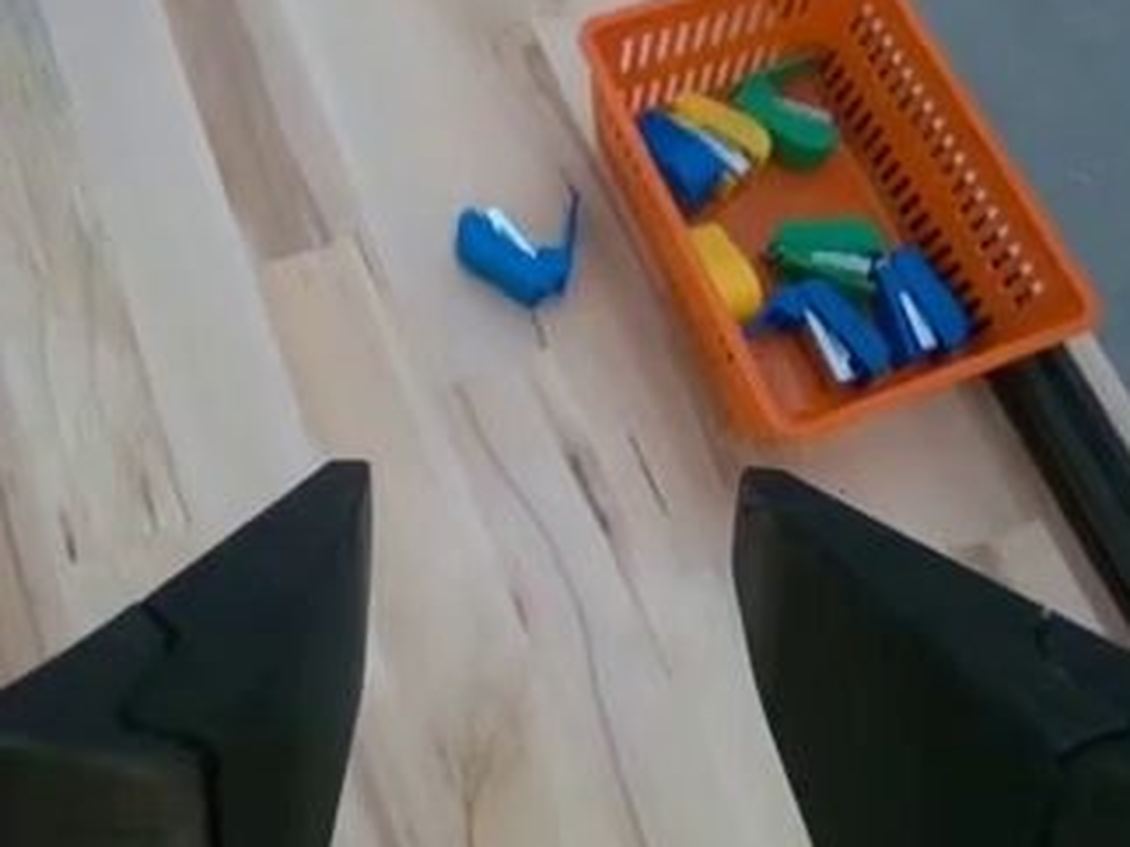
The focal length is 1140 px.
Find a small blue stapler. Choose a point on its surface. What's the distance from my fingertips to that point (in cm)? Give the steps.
Where the fingertips would meet: pixel (559, 510), depth ≈ 10.9 cm
Small blue stapler: pixel (519, 253), depth ≈ 38.5 cm
Forward = object depth - fingertip depth = 38.5 - 10.9 = 27.6 cm
Right of the fingertips ≈ 1.3 cm
Down from the fingertips ≈ -4.0 cm
Straight-line distance = √(forward² + right² + down²) = √(27.6² + 1.3² + (-4.0)²) = 27.9 cm
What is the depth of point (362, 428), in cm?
37.7
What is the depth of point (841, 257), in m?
0.389
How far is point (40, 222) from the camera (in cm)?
39.9
